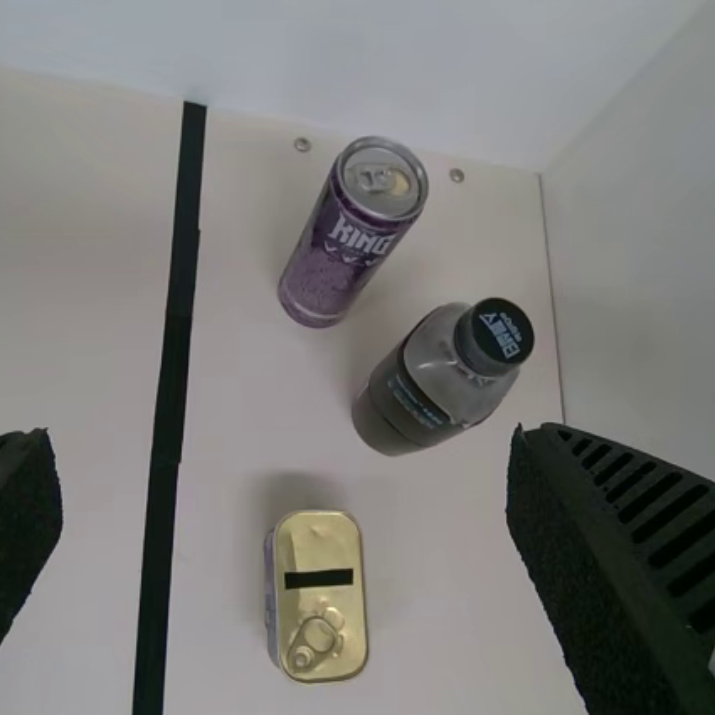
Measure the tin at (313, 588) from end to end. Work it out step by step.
Actual size ≈ 9.8 cm
Edge pixels: (309, 513), (319, 682)
Size in pixels = √((319 − 309)² + (682 − 513)²) = 169 px
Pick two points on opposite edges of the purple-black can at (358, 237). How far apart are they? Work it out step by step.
Actual size ≈ 5.2 cm
Edge pixels: (312, 214), (388, 253)
Size in pixels = √((388 − 312)² + (253 − 214)²) = 85 px
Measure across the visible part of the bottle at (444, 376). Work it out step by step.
Actual size ≈ 6.4 cm
Edge pixels: (405, 338), (485, 417)
Size in pixels = √((485 − 405)² + (417 − 338)²) = 112 px
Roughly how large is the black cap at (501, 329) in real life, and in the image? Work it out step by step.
Actual size ≈ 4.1 cm
Edge pixels: (467, 364), (520, 311)
Size in pixels = √((520 − 467)² + (364 − 311)²) = 75 px
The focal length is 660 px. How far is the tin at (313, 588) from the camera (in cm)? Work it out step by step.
Depth = focal length × actual size ÷ size in pixels = 660 × 9.8 ÷ 169 = 38.3 cm
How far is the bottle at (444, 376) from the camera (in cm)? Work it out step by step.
Depth = focal length × actual size ÷ size in pixels = 660 × 6.4 ÷ 112 = 37.7 cm
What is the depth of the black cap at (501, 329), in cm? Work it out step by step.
Depth = focal length × actual size ÷ size in pixels = 660 × 4.1 ÷ 75 = 36.1 cm
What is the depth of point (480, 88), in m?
0.515
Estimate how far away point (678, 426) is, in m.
0.430
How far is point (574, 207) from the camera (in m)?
0.557
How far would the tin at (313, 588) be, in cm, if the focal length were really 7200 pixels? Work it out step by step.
Depth = focal length × actual size ÷ size in pixels = 7200 × 9.8 ÷ 169 = 417.5 cm
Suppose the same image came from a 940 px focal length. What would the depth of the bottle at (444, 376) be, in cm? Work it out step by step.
Depth = focal length × actual size ÷ size in pixels = 940 × 6.4 ÷ 112 = 53.7 cm
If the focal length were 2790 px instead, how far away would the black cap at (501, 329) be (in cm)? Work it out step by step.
Depth = focal length × actual size ÷ size in pixels = 2790 × 4.1 ÷ 75 = 152.5 cm
